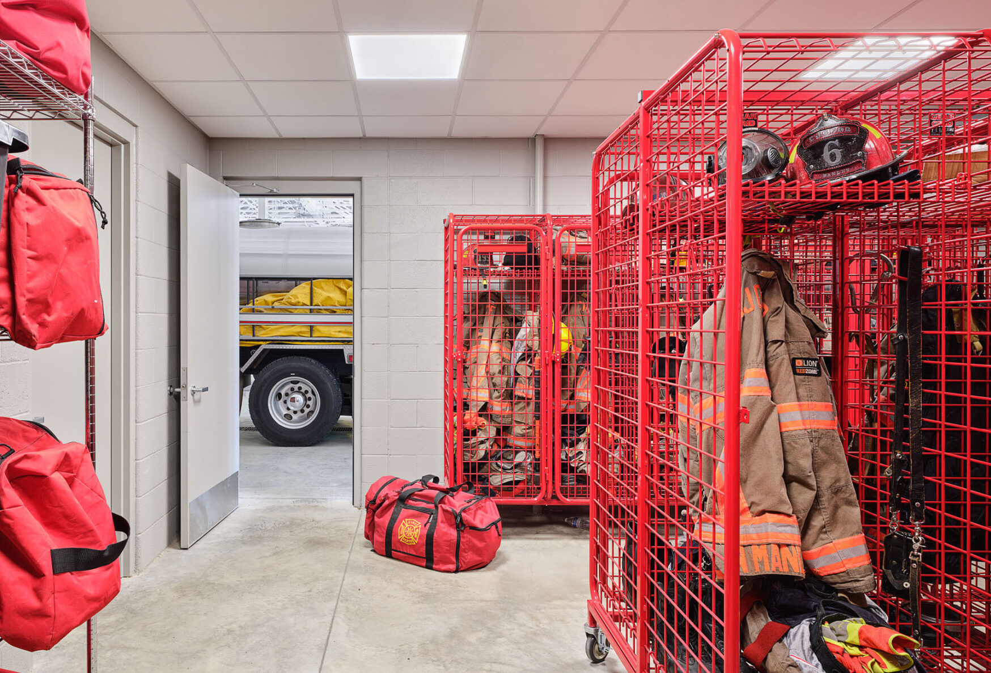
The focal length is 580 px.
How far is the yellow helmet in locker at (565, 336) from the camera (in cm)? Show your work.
Edge pixels: (563, 322), (563, 354)
True span ≈ 19.4 cm
Span in pixels = 354 - 322 = 32 px
Distance = focal length * true span / span in pixels = 580 * 19.4 / 32 = 351.6 cm
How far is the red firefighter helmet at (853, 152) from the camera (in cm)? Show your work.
Edge pixels: (792, 149), (907, 153)
True span ≈ 27.4 cm
Span in pixels = sqrt((907 - 792)^2 + (153 - 149)^2) = 115 px
Distance = focal length * true span / span in pixels = 580 * 27.4 / 115 = 138.2 cm
